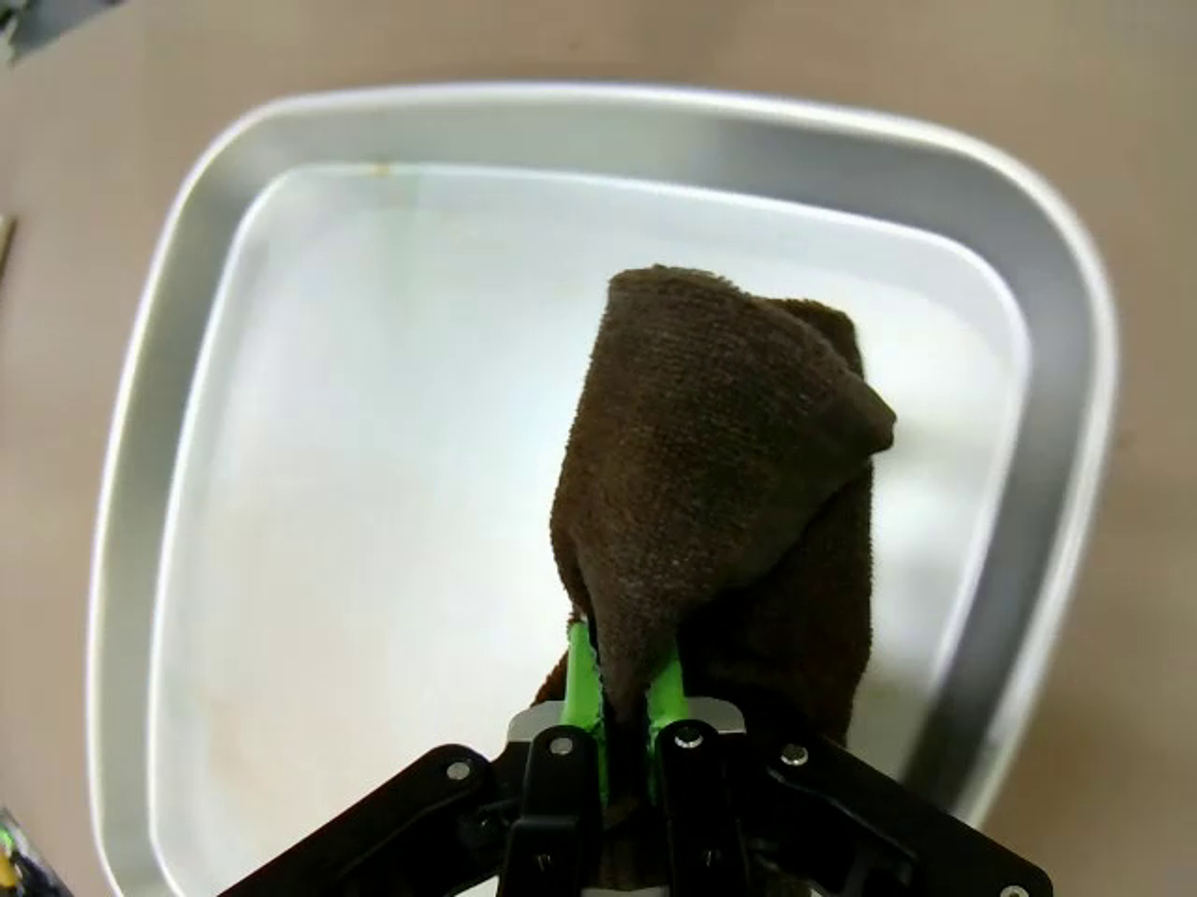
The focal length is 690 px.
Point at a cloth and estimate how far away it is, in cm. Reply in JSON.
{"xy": [721, 469], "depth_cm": 11.6}
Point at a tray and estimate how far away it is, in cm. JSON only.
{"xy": [599, 113], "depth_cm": 16.3}
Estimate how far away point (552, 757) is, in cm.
9.4
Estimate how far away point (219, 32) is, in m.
0.26
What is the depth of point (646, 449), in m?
0.12
